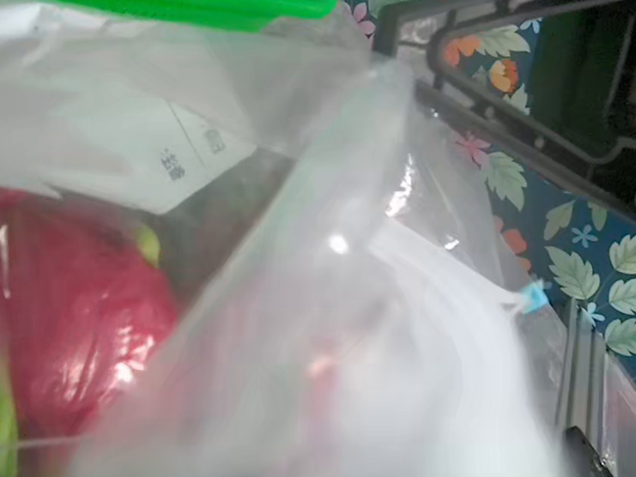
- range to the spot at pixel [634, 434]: 703 millimetres
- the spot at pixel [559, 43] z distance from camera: 150 millimetres
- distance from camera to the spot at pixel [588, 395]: 666 millimetres
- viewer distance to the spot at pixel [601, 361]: 740 millimetres
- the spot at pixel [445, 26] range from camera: 136 millimetres
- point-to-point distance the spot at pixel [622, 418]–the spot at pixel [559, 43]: 667 millimetres
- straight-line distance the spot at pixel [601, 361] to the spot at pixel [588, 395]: 92 millimetres
